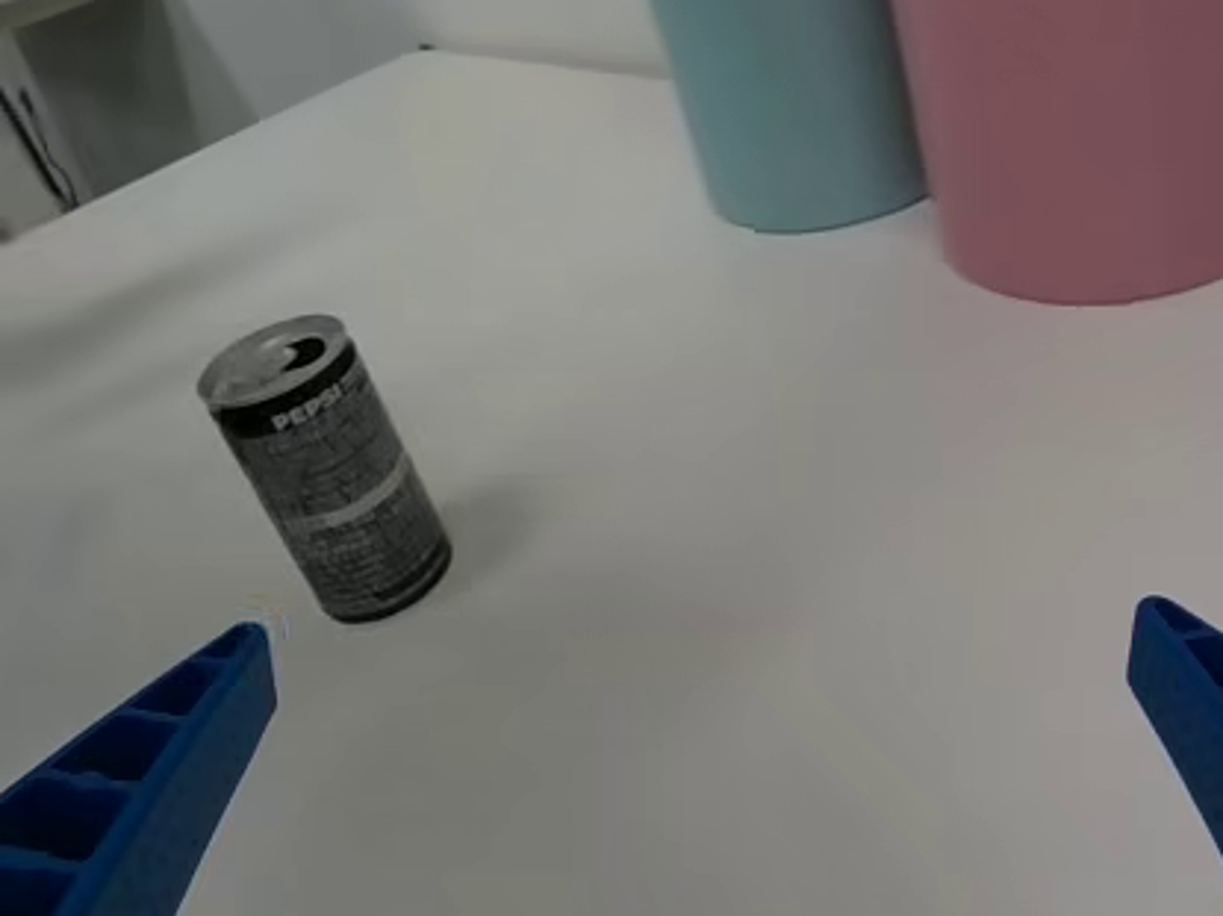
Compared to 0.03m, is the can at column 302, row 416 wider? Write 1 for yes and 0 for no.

1

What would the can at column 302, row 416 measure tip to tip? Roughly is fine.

Roughly 0.11m

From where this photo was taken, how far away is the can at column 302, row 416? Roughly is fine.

Roughly 0.37m

